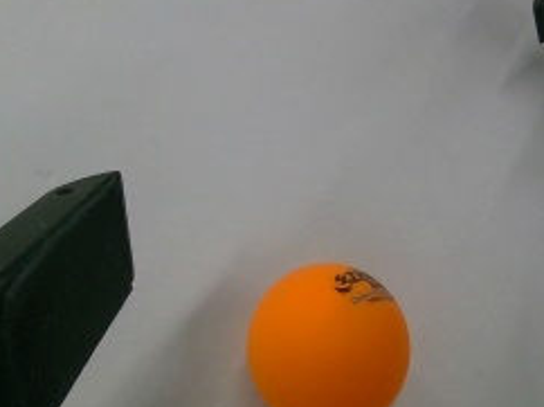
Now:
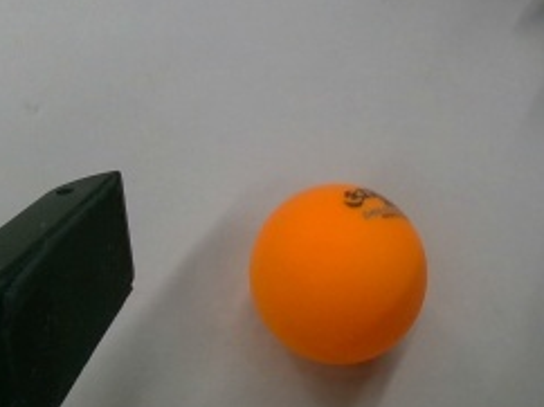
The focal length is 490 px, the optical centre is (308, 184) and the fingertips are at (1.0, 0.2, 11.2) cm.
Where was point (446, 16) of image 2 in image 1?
[436, 76]
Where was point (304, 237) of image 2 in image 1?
[297, 319]
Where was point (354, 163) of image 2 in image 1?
[345, 229]
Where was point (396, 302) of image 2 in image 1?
[381, 377]
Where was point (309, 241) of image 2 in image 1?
[301, 323]
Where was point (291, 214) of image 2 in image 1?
[285, 292]
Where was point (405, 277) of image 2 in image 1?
[390, 355]
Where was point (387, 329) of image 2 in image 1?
[373, 401]
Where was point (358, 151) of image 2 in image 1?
[350, 215]
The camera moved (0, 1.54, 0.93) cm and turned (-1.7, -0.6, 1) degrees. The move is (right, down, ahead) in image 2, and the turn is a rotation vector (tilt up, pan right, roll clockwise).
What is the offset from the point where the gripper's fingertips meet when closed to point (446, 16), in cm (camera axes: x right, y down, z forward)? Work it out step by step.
In image 1: (436, 76)
Lens distortion: small
Corrected for the turn = (436, 76) rotated by (1.7, 0.6, -1) degrees = (440, 58)
Parallax in y = 58 - 16 = 42 px
Pixels from centre = 58 - 184 = -126 px
Depth = (focal length · move down - pixels from centre · move ahead) / parallax = (490 · 1.54 - (-126) · 0.93) / 42 = (754.6 - (-117.18)) / 42 = 871.78 / 42 = 20.8 cm
Right of the camera = (x - centre x) · depth / focal length = (446 - 308) · 20.8 / 490 = 5.9 cm
Down from the camera = (y - centre y) · depth / focal length = (16 - 184) · 20.8 / 490 = -7.1 cm
Offset = (right, down, depth) - fingertips = (5.9, -7.1, 20.8) - (1.0, 0.2, 11.2) = (4.9, -7.3, 9.6) cm
Between the fingers? no
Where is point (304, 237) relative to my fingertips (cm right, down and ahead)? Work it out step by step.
In image 1: (297, 319)
Lens distortion: small
Corrected for the turn = (297, 319) rotated by (1.7, 0.6, -1) degrees = (304, 304)
Parallax in y = 304 - 237 = 67 px
Pixels from centre = 304 - 184 = 120 px
Depth = (focal length · move down - pixels from centre · move ahead) / parallax = (490 · 1.54 - 120 · 0.93) / 67 = (754.6 - 111.6) / 67 = 643 / 67 = 9.6 cm
Right of the camera = (x - centre x) · depth / focal length = (304 - 308) · 9.6 / 490 = -0.1 cm
Down from the camera = (y - centre y) · depth / focal length = (237 - 184) · 9.6 / 490 = 1.0 cm
Offset = (right, down, depth) - fingertips = (-0.1, 1.0, 9.6) - (1.0, 0.2, 11.2) = (-1.1, 0.8, -1.6) cm
Between the fingers? yes
